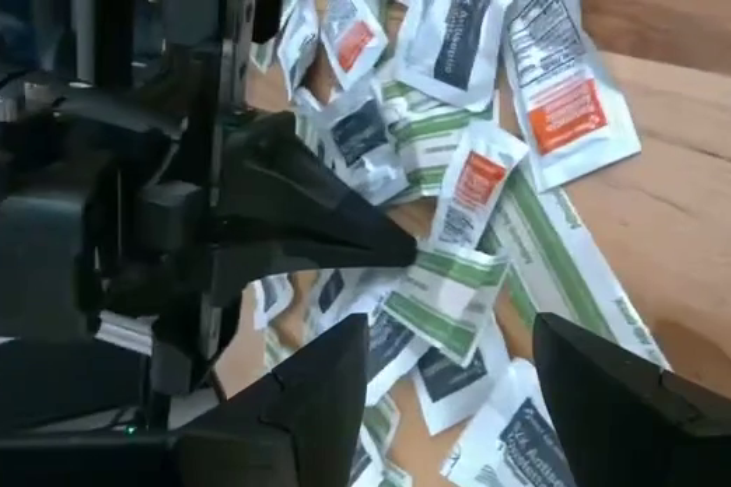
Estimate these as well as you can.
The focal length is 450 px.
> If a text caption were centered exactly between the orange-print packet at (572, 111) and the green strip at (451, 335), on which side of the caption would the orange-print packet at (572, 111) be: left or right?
right
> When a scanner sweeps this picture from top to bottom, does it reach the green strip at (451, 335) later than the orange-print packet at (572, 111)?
yes
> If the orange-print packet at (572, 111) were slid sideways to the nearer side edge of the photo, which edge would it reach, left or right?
right
